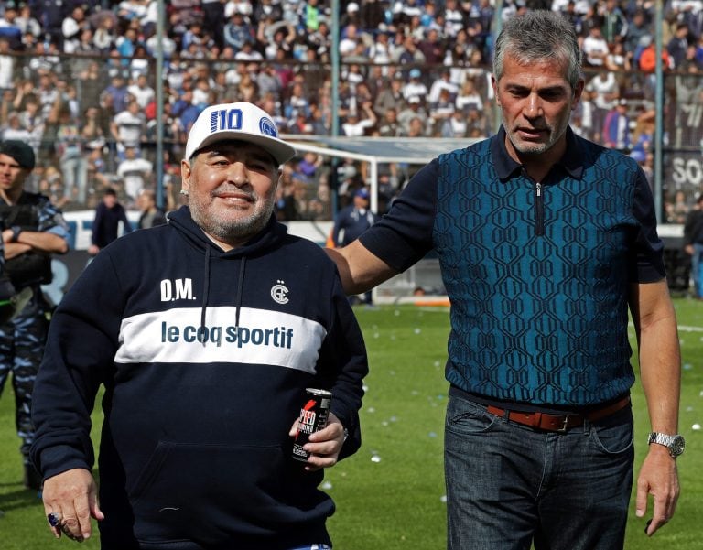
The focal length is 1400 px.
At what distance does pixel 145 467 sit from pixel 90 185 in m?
22.4

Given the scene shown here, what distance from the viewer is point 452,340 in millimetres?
4422

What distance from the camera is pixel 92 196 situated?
2562cm

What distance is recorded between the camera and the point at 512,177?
4.32 metres

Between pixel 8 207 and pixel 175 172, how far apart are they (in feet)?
57.8

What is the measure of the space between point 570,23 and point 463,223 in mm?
701

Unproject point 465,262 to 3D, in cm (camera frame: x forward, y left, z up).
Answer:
(432, -35, 4)

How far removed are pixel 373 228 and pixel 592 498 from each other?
112 cm

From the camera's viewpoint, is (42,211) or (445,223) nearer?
(445,223)

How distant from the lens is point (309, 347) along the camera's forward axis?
12.8ft

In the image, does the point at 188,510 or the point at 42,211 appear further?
the point at 42,211

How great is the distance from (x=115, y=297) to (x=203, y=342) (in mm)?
271

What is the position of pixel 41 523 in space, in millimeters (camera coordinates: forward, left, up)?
(8219, 1823, -1459)

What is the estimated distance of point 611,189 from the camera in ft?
14.1

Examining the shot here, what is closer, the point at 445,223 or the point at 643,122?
the point at 445,223

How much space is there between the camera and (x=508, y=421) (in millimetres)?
4238

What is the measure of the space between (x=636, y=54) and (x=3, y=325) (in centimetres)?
2506

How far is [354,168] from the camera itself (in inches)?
1117

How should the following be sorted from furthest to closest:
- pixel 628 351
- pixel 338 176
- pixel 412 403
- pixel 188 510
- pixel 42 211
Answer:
pixel 338 176 → pixel 412 403 → pixel 42 211 → pixel 628 351 → pixel 188 510

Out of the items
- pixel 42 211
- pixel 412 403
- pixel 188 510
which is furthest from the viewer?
pixel 412 403

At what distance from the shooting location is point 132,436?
3.76 metres

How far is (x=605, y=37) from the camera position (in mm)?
32125

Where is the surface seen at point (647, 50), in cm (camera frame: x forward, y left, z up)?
(3158, -669, 507)
